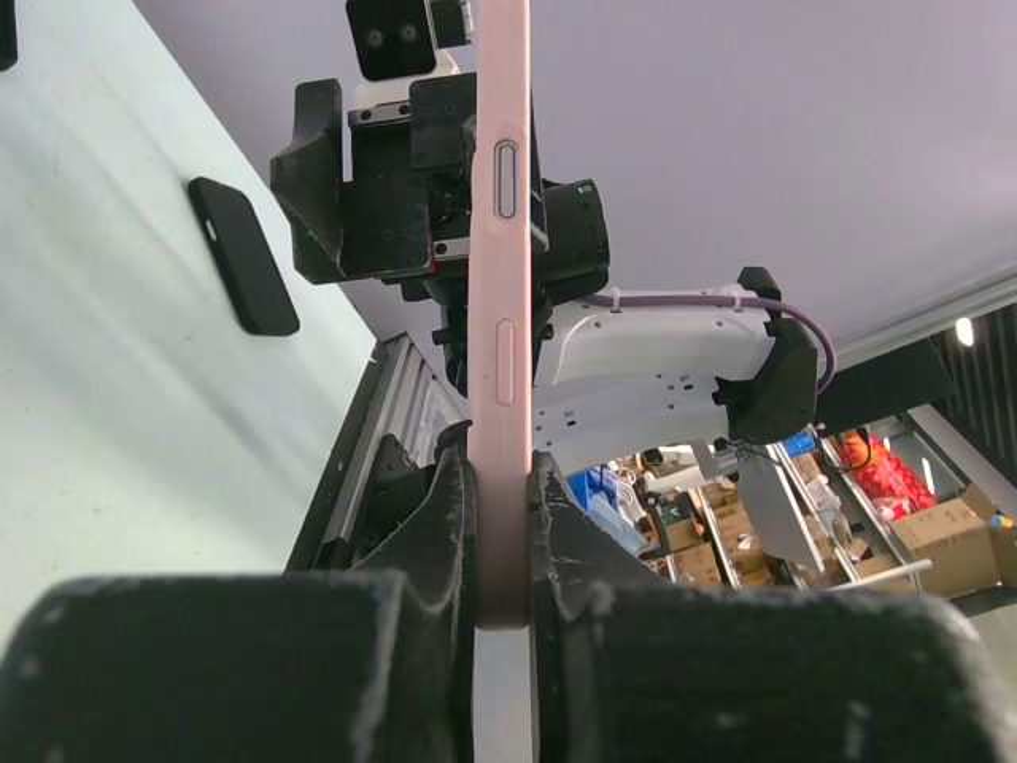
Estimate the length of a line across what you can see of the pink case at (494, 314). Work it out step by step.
Physical span ≈ 1.3 cm
Edge pixels: (467, 314), (529, 314)
Span in pixels = 529 − 467 = 62 px
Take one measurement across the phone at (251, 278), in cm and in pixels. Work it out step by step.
Physical span ≈ 15.7 cm
Edge pixels: (212, 180), (274, 335)
Span in pixels = √((274 − 212)² + (335 − 180)²) = 167 px
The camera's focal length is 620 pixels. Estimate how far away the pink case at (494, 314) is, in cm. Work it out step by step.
Depth = focal length × physical span / span in pixels = 620 × 1.3 / 62 = 13.0 cm
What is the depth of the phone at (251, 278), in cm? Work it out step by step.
Depth = focal length × physical span / span in pixels = 620 × 15.7 / 167 = 58.3 cm
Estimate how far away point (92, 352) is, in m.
0.386
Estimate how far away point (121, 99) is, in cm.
51.3
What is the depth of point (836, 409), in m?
1.015
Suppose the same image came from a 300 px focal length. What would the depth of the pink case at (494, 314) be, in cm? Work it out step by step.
Depth = focal length × physical span / span in pixels = 300 × 1.3 / 62 = 6.3 cm
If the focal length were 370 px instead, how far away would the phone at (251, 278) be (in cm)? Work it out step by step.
Depth = focal length × physical span / span in pixels = 370 × 15.7 / 167 = 34.8 cm
